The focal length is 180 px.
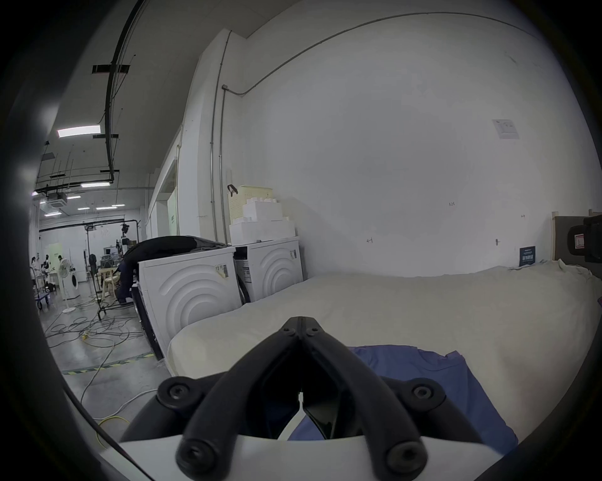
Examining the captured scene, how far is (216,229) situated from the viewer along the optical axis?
5.920 ft

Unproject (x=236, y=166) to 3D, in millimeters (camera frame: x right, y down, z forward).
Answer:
(-826, -950, 2037)

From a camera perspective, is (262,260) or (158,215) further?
(158,215)

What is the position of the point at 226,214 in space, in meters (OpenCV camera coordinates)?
(-0.860, -0.304, 1.918)

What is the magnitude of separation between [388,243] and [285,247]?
2.590 ft

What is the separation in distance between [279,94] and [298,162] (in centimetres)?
102.8

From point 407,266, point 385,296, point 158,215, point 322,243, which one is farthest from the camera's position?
point 158,215

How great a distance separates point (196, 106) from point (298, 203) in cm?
213.7

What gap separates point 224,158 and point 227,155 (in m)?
0.06

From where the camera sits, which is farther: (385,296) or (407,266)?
(407,266)

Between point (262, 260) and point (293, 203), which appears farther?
point (293, 203)

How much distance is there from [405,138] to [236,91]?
255.4 cm

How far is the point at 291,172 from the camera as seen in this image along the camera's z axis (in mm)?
1670

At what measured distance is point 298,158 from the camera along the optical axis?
1604mm

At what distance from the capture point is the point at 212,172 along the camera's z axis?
178.9 centimetres

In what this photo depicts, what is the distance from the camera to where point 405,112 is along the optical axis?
960 mm

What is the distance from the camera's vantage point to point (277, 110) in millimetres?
1700

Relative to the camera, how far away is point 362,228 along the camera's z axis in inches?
51.83

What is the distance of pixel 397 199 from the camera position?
1.13m

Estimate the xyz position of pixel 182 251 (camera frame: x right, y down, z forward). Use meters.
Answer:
(-0.695, 0.064, 0.890)

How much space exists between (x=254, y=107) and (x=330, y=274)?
7.756ft

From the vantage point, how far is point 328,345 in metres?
0.07

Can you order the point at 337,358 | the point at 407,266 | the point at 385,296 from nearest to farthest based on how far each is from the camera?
the point at 337,358
the point at 385,296
the point at 407,266
